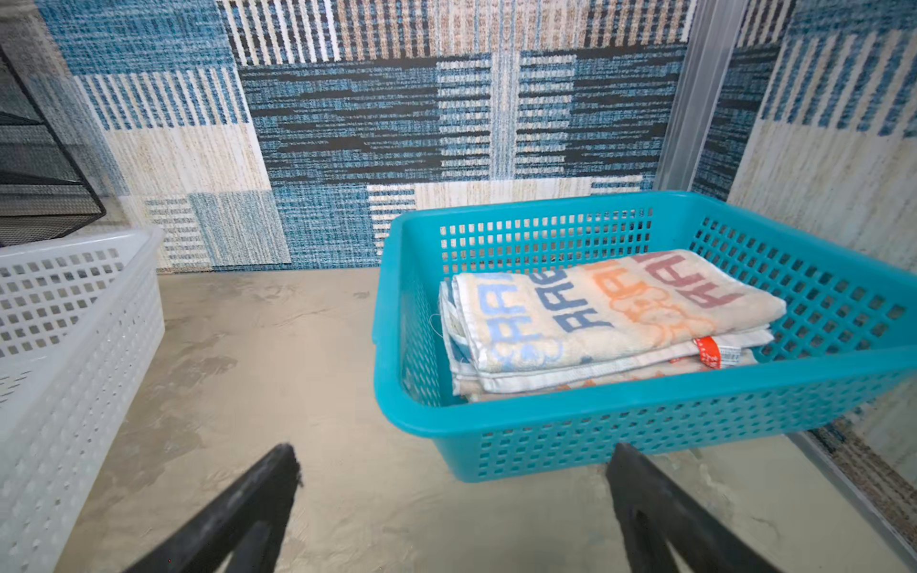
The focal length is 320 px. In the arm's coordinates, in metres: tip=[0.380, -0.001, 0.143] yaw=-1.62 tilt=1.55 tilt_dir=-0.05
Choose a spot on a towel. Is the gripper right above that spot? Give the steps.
Towel: at (613, 309)
Going straight down, the gripper lands: below the image
Error right in the image ≈ 0.146 m
Error up in the image ≈ 0.187 m
Image right, in the arm's axes = (cos(yaw), sin(yaw)) = (cos(-1.62), sin(-1.62)) = (-0.049, -0.999)
Image up, in the arm's axes = (-sin(yaw), cos(yaw)) = (0.999, -0.049)
Move = error right × image right + error up × image up = 0.146 × (-0.049, -0.999) + 0.187 × (0.999, -0.049) = (0.180, -0.155) m
Goal = tip + move = (0.380, -0.001) + (0.180, -0.155) = (0.560, -0.156) m
Distance to move = √(0.180² + (-0.155)²) = 0.238 m
Lined up (within 0.02 m)? 0.238 ≥ 0.02, so no
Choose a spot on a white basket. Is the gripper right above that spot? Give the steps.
White basket: at (87, 378)
Going straight down, the gripper lands: below the image
Error right in the image ≈ -0.241 m
Error up in the image ≈ 0.102 m
Image right, in the arm's axes = (cos(yaw), sin(yaw)) = (cos(-1.62), sin(-1.62)) = (-0.049, -0.999)
Image up, in the arm's axes = (-sin(yaw), cos(yaw)) = (0.999, -0.049)
Move = error right × image right + error up × image up = -0.241 × (-0.049, -0.999) + 0.102 × (0.999, -0.049) = (0.114, 0.236) m
Goal = tip + move = (0.380, -0.001) + (0.114, 0.236) = (0.494, 0.235) m
Distance to move = √(0.114² + 0.236²) = 0.262 m
Lined up (within 0.02 m)? 0.262 ≥ 0.02, so no
